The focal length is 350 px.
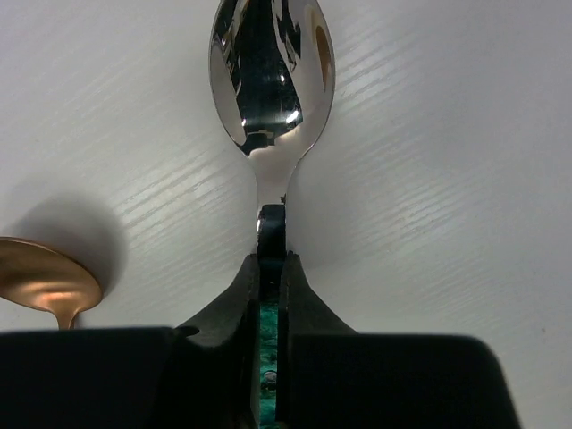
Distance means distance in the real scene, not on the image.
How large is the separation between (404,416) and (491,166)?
139 millimetres

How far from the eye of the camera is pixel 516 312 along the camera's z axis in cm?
16.2

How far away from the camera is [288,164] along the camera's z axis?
0.423 feet

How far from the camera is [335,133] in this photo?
0.448 feet

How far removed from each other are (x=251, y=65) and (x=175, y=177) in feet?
0.178

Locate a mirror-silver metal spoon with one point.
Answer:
[271, 71]

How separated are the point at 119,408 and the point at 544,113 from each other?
16.5 centimetres

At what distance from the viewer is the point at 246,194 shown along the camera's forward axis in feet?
0.472

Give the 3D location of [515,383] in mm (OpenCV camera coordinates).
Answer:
(114, 83, 175)

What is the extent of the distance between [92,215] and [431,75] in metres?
0.145

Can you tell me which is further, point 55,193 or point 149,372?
point 55,193

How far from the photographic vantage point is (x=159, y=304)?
0.159m

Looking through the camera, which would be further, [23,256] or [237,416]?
[23,256]

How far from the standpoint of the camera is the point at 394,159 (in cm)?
14.0

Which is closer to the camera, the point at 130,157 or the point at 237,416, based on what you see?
the point at 237,416

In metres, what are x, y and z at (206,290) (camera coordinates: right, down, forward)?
(-0.036, 0.032, 0.157)

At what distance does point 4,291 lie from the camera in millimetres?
135

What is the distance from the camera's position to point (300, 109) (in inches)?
4.73
